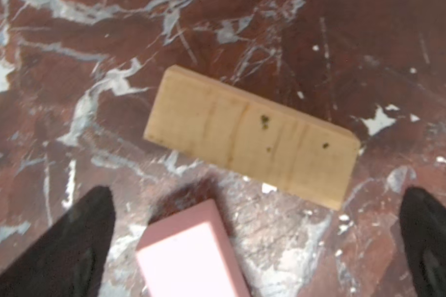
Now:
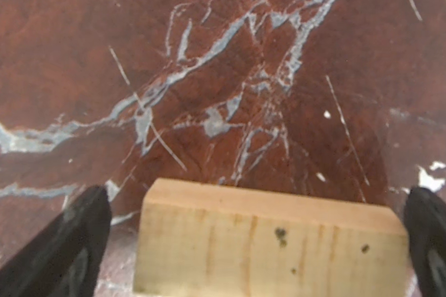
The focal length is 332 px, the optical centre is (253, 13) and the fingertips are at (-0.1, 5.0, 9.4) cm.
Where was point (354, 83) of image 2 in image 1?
[342, 28]
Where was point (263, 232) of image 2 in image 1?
[251, 115]
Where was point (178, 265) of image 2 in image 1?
[182, 125]
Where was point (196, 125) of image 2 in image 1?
[212, 31]
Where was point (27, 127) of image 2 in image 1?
[77, 1]
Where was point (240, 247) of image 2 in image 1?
[232, 122]
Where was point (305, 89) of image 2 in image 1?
[303, 24]
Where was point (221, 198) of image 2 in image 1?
[223, 86]
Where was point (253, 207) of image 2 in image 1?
[247, 97]
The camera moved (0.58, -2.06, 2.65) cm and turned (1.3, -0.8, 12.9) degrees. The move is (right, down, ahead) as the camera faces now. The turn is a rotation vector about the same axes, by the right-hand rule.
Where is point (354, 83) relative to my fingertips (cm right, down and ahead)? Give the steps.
Match in image 1: (342, 28)
Lens distortion: small
With the camera's turn undone = (342, 28) rotated by (-1.3, 0.8, -12.9) degrees = (349, 15)
Shift in y = 15 - 83 = -68 px
Pixels from centre = 15 - 13 = 2 px
Depth = (focal length * move down - pixels from centre * move ahead) / shift = (332 * (-2.06) - 2 * 2.65) / (-68) = (-683.92 - 5.3) / (-68) = -689.22 / (-68) = 10.1 cm
Right of the camera = (x - centre x) * depth / focal length = (354 - 253) * 10.1 / 332 = 3.1 cm
Down from the camera = (y - centre y) * depth / focal length = (83 - 13) * 10.1 / 332 = 2.1 cm
From the fingertips = (right, down, depth) - fingertips = (3.1, 2.1, 10.1) - (-0.1, 5.0, 9.4) = (3.2, -2.9, 0.7) cm
Would the fingertips close on that exact spot? no
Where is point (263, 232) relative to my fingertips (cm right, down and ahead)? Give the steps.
Match in image 1: (251, 115)
Lens distortion: small
With the camera's turn undone = (251, 115) rotated by (-1.3, 0.8, -12.9) degrees = (279, 121)
Shift in y = 121 - 232 = -111 px
Pixels from centre = 121 - 13 = 108 px
Depth = (focal length * move down - pixels from centre * move ahead) / shift = (332 * (-2.06) - 108 * 2.65) / (-111) = (-683.92 - 286.2) / (-111) = -970.12 / (-111) = 8.7 cm
Right of the camera ~ 0.3 cm
Down from the camera ~ 5.4 cm
From the fingertips = (right, down, depth) - fingertips = (0.3, 5.4, 8.7) - (-0.1, 5.0, 9.4) = (0.4, 0.4, -0.7) cm
Would the fingertips close on that exact spot? yes
